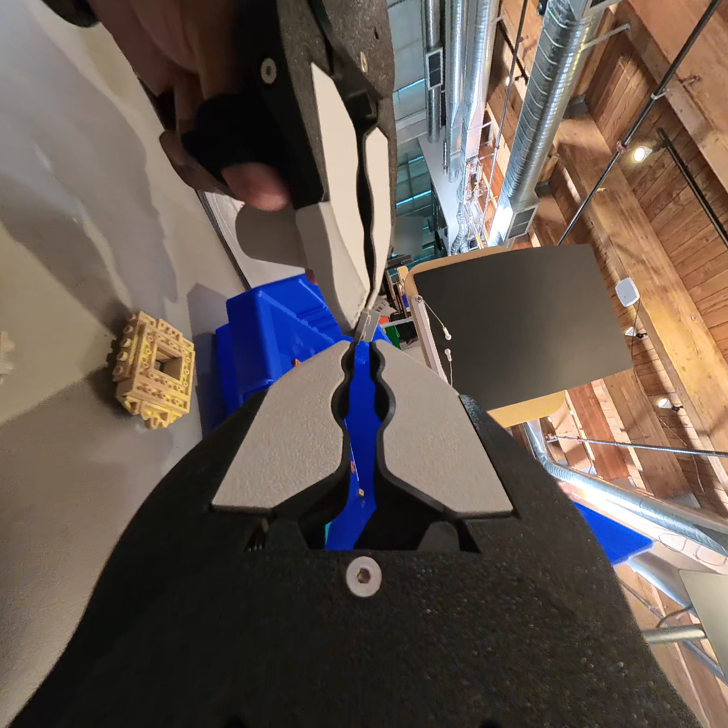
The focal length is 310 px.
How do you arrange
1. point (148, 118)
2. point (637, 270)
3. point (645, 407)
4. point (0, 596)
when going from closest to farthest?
1. point (0, 596)
2. point (148, 118)
3. point (637, 270)
4. point (645, 407)

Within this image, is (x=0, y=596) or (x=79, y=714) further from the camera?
(x=0, y=596)

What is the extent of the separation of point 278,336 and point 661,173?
4.08m

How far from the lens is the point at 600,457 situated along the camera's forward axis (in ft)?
15.72

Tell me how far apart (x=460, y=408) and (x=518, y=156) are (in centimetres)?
447.1

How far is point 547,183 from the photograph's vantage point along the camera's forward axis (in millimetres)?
4553

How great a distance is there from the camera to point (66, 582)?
0.11 metres

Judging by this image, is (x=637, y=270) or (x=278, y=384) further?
(x=637, y=270)

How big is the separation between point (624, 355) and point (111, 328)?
32.47 inches

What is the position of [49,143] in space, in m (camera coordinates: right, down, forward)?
(-0.152, -0.106, 0.147)

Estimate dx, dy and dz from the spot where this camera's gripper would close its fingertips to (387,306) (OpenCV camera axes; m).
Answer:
(0.336, -0.809, 4.175)

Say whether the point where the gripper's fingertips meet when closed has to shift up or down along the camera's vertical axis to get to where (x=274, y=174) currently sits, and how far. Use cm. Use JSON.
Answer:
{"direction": "up", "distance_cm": 5.8}

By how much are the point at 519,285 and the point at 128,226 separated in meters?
0.62

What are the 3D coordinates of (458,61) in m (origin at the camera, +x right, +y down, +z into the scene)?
(1.487, -4.733, 4.781)

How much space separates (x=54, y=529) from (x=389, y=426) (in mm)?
128

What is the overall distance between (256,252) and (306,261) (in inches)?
1.06

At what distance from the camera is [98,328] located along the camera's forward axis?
0.476 ft

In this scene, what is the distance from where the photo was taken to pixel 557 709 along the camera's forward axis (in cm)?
3.8

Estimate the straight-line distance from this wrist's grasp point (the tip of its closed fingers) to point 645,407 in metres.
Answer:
5.03

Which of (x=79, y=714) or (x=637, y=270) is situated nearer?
(x=79, y=714)

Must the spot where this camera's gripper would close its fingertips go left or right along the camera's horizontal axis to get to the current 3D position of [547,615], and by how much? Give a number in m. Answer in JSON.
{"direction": "right", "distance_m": 0.028}

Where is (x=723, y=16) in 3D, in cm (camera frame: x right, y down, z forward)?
(237.2, -228.9, 201.4)

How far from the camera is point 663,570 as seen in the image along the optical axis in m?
3.03

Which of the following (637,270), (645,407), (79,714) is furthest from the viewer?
(645,407)

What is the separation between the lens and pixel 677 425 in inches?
136.04

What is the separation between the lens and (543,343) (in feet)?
1.93

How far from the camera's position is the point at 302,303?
23.4 cm
